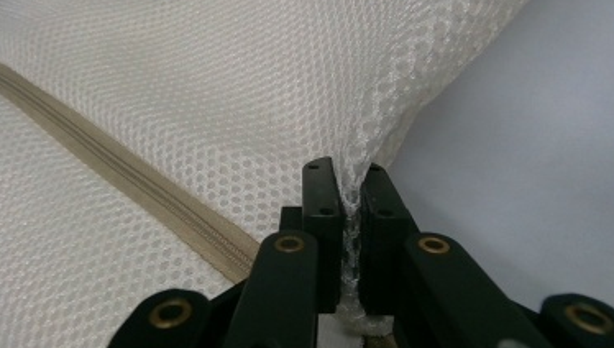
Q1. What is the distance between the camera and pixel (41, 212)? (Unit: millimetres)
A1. 170 millimeters

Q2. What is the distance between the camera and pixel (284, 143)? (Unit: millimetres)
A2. 155 millimeters

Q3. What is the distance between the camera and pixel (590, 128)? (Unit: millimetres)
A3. 133 millimeters

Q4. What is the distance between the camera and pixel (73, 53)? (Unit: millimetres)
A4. 212 millimeters

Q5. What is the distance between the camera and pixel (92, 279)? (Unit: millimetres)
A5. 148 millimeters

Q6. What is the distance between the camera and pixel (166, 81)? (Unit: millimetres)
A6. 191 millimeters

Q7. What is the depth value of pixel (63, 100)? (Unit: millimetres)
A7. 196 millimeters

